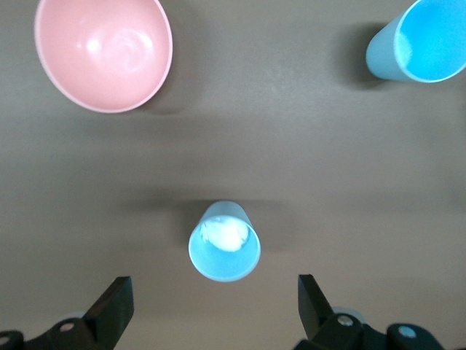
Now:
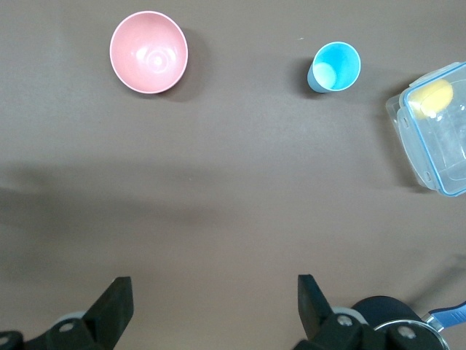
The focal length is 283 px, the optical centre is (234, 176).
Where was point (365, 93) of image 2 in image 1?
[456, 73]
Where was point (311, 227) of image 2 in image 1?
[371, 271]
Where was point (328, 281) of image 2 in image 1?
hidden
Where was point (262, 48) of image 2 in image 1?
[291, 14]
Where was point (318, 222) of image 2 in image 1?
[382, 263]
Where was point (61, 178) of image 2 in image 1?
[12, 239]
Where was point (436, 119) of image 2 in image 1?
out of view
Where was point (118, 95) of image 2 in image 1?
[72, 112]
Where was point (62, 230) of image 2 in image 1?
[29, 304]
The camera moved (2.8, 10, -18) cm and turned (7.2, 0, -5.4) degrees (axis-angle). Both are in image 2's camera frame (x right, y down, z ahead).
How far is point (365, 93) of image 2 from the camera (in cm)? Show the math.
Match in image 1: (456, 73)
Lens distortion: small
With the camera's turn undone = (456, 73) rotated by (-7.2, 0, 5.4) degrees = (456, 132)
Disparity in x = 456 − 365 = 91 px
Pixels from centre = 456 − 234 = 222 px
Depth = (focal length × move right − pixels from centre × move ahead) ÷ disparity = (283 × 2.8 − 222 × (-18)) ÷ 91 = (792.4 − (-3996)) ÷ 91 = 4788.4 ÷ 91 = 52.6 cm
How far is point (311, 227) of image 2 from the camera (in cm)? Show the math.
Match in image 1: (371, 271)
Lens distortion: small
With the camera's turn undone = (371, 271) rotated by (-7.2, 0, 5.4) degrees = (367, 326)
Disparity in y = 326 − 227 = 99 px
Pixels from centre = 326 − 176 = 150 px
Depth = (focal length × move down − pixels from centre × move ahead) ÷ disparity = (283 × 10 − 150 × (-18)) ÷ 99 = (2830 − (-2700)) ÷ 99 = 5530 ÷ 99 = 55.9 cm
